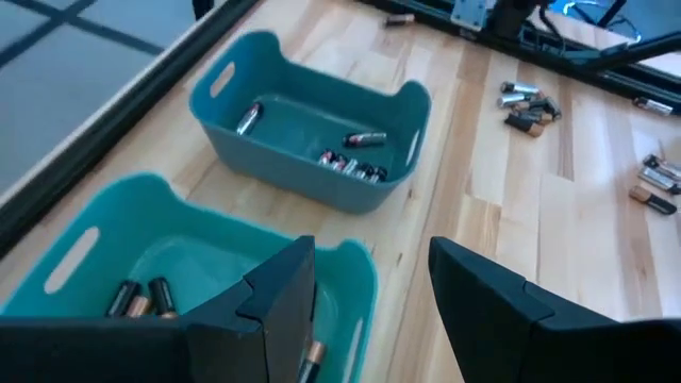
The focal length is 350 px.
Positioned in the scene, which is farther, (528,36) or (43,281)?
(528,36)

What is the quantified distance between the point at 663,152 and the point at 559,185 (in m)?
0.20

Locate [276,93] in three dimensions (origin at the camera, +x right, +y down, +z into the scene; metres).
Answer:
(-0.080, -0.120, 0.406)

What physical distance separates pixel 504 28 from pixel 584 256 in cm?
35.8

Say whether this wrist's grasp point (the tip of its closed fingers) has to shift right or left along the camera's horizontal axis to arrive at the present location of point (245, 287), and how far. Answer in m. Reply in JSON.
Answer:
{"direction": "left", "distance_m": 0.030}

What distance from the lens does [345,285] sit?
0.28m

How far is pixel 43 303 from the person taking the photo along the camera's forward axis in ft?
0.70

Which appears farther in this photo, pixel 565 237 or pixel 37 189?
pixel 565 237

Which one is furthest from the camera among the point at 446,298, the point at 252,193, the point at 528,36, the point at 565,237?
the point at 528,36

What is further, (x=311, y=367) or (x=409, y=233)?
(x=409, y=233)

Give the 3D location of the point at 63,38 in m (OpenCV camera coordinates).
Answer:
(-1.269, -0.705, 1.542)

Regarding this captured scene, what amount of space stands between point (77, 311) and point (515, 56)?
62.3 centimetres

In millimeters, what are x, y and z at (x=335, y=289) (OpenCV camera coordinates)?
(-7, 81, 293)

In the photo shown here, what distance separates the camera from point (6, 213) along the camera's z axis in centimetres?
27.9

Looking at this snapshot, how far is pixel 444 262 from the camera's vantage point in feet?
0.30

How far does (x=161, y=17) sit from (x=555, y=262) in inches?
79.52

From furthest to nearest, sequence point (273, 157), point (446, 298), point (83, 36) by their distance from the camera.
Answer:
point (83, 36)
point (273, 157)
point (446, 298)

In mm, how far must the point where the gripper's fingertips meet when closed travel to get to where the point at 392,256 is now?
230

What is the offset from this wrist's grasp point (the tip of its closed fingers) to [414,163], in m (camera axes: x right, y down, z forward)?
(0.050, -0.046, 0.184)

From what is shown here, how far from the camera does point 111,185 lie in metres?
0.24

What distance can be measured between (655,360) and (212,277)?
0.30 meters

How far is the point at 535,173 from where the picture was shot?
0.42 m

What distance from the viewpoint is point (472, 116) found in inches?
17.87

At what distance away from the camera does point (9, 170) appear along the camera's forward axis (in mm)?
1185

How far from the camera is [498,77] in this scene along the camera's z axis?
0.51 metres

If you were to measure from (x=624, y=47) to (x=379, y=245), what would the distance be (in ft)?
1.56

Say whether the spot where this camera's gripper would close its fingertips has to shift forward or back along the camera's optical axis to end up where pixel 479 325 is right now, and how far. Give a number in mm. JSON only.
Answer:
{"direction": "back", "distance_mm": 34}
